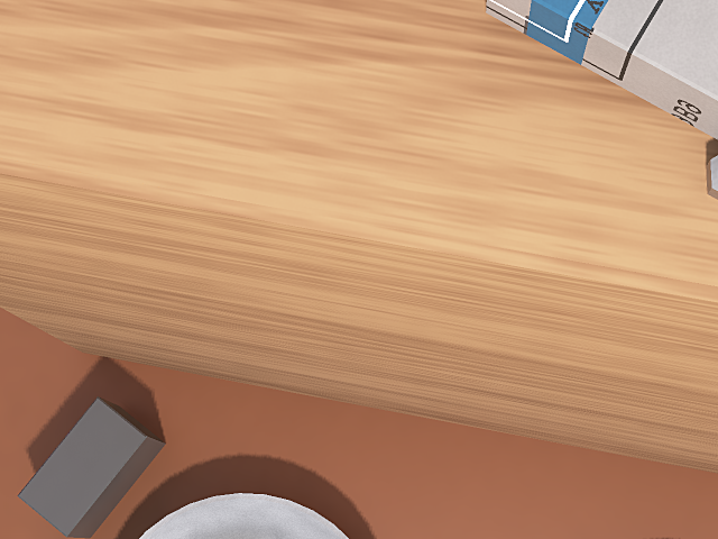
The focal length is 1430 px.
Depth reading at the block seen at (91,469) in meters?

~0.786 meters

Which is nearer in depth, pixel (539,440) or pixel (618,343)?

pixel (618,343)

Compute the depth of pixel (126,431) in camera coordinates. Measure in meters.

~0.789 meters

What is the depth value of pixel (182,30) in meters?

~0.385 meters

